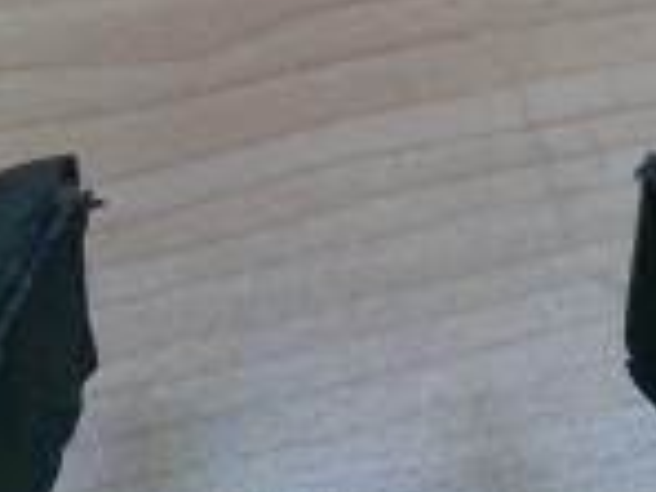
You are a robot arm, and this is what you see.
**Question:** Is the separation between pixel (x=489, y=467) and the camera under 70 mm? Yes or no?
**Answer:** no

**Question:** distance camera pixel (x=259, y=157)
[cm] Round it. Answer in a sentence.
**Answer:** Relative to the camera, pixel (x=259, y=157) sits at a depth of 16 cm.

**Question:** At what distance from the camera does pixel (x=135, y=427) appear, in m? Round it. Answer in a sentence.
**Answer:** Pixel (x=135, y=427) sits 0.14 m from the camera.

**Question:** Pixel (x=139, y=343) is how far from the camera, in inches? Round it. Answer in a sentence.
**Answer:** The distance from the camera to pixel (x=139, y=343) is 6 in.

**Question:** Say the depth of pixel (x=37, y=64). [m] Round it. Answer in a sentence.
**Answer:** Pixel (x=37, y=64) sits 0.16 m from the camera.

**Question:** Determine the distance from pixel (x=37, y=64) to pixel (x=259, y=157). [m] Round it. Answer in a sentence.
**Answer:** Between pixel (x=37, y=64) and pixel (x=259, y=157), the distance is 0.04 m.

